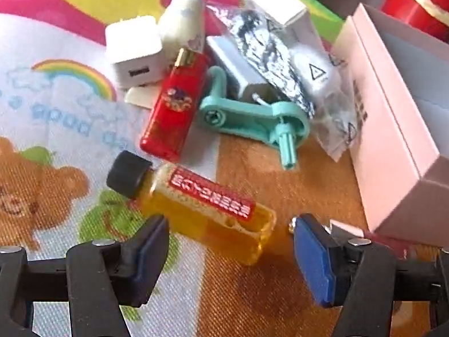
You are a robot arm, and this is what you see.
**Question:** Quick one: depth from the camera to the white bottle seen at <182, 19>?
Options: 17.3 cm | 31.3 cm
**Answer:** 31.3 cm

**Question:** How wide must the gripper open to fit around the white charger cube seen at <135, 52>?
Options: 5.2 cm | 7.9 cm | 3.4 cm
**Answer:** 3.4 cm

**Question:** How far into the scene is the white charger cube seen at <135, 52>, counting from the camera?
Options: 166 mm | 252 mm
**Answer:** 252 mm

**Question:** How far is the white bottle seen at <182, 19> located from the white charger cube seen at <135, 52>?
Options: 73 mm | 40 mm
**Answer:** 73 mm

